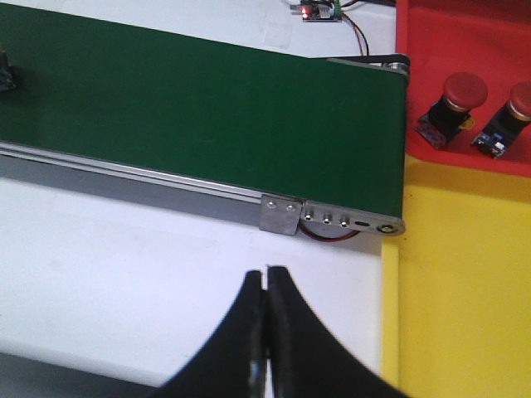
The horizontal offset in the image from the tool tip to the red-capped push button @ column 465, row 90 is 17.3 centimetres right.
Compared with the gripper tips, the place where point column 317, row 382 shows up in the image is lower.
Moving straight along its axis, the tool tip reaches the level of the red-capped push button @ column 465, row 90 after 27.3 centimetres.
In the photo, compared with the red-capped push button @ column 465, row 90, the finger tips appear lower.
